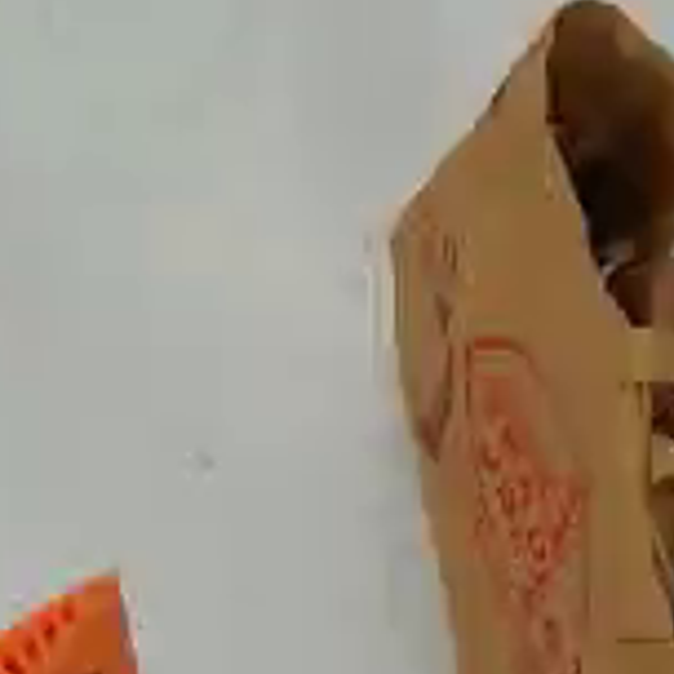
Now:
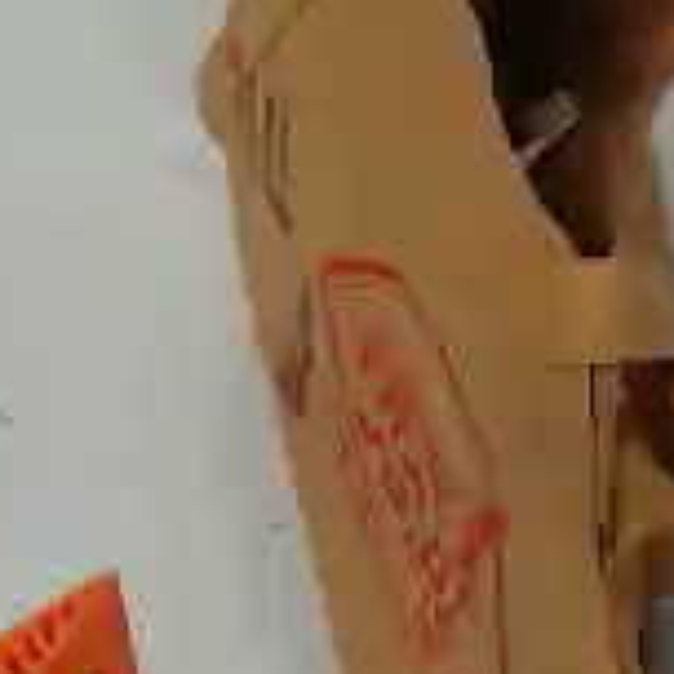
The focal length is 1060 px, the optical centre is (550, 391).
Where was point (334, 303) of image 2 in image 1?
[473, 371]
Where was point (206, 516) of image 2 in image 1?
[355, 539]
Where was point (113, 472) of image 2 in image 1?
[288, 506]
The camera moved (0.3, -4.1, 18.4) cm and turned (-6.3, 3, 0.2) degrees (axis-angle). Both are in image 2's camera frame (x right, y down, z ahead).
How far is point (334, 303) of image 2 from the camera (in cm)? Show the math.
In image 1: (473, 371)
Lens distortion: small
Without the rotation = (473, 371) rotated by (6.3, -3, -0.2) degrees = (416, 254)
Parallax in x = 416 - 334 = 82 px
Pixels from centre = 416 - 550 = -134 px
Depth = (focal length * move right - pixels from centre * move ahead) / parallax = (1060 * 0.3 - (-134) * 18.4) / 82 = (318 - (-2465.6)) / 82 = 2783.6 / 82 = 33.9 cm
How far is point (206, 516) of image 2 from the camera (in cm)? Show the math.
In image 1: (355, 539)
Lens distortion: small
Without the rotation = (355, 539) rotated by (6.3, -3, -0.2) degrees = (299, 423)
Parallax in x = 299 - 206 = 93 px
Pixels from centre = 299 - 550 = -251 px
Depth = (focal length * move right - pixels from centre * move ahead) / parallax = (1060 * 0.3 - (-251) * 18.4) / 93 = (318 - (-4618.4)) / 93 = 4936.4 / 93 = 53.1 cm
